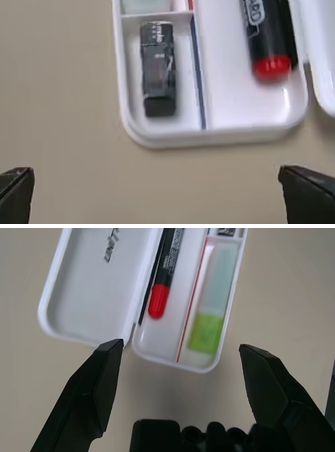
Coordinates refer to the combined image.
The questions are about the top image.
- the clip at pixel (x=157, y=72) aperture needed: 1.6 cm
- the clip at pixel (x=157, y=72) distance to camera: 20.5 cm
